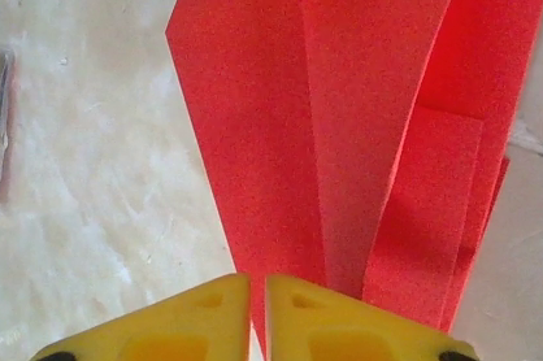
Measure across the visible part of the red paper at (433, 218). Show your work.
True span ~ 1.6 cm
Endpoints: (386, 207), (463, 225)
Span in pixels = sqrt((463 - 386)**2 + (225 - 207)**2) = 79 px
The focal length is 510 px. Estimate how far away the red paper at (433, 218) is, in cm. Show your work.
Depth = focal length * true span / span in pixels = 510 * 1.6 / 79 = 10.3 cm
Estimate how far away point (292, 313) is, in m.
0.07
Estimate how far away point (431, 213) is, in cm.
10.3
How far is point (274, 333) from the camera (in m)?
0.07
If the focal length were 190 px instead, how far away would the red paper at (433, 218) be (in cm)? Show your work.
Depth = focal length * true span / span in pixels = 190 * 1.6 / 79 = 3.8 cm
